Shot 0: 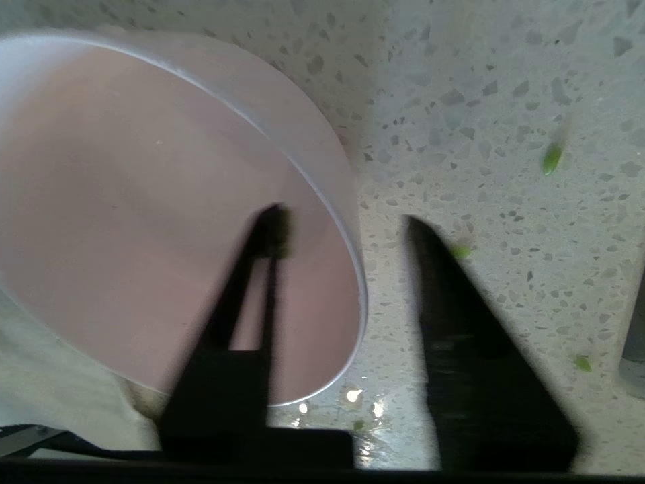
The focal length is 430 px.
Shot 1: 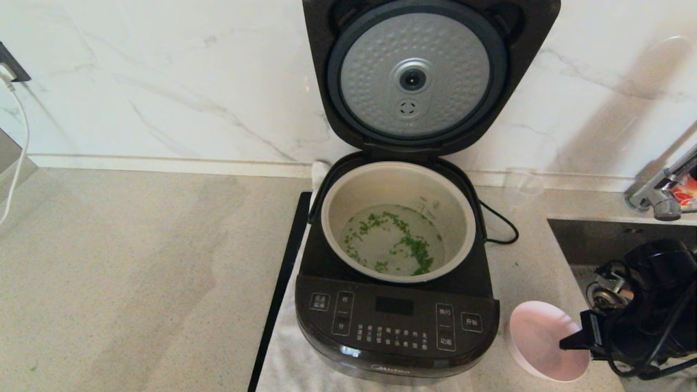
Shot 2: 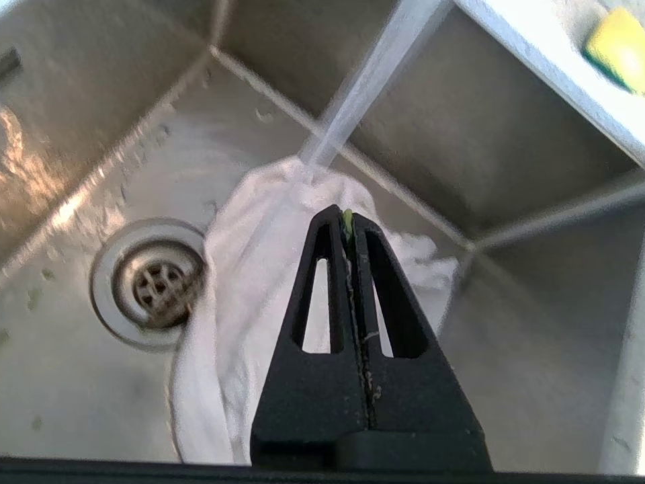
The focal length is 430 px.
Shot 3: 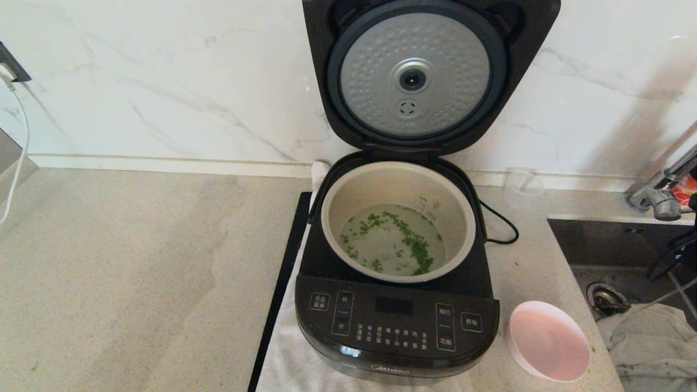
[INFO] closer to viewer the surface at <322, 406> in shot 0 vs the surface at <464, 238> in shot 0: The surface at <464, 238> in shot 0.
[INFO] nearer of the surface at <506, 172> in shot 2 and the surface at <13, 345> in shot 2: The surface at <13, 345> in shot 2.
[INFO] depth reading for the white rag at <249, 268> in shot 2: 442mm.
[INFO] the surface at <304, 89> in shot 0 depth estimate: 127mm.
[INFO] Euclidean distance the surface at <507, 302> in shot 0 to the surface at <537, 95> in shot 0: 71mm.
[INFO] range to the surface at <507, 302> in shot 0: 154mm.
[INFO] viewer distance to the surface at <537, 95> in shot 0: 116mm.
